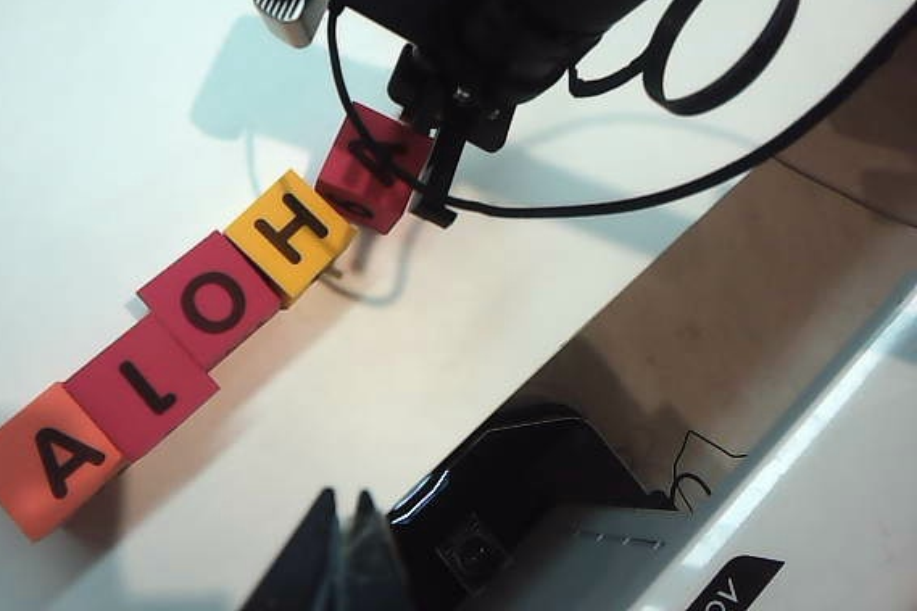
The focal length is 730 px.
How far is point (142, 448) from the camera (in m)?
0.354
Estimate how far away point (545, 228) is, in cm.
47.4
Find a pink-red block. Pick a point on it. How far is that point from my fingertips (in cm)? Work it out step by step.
Where the fingertips would meet: pixel (343, 519), depth ≈ 9.5 cm
Pink-red block: pixel (141, 386), depth ≈ 35.7 cm
Ahead = object depth - fingertip depth = 35.7 - 9.5 = 26.2 cm
Right of the fingertips ≈ -12.4 cm
Down from the fingertips ≈ 4.0 cm
Straight-line distance = sqrt(ahead^2 + right^2 + down^2) = sqrt(26.2^2 + (-12.4)^2 + 4.0^2) = 29.3 cm
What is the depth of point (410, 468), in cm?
42.3
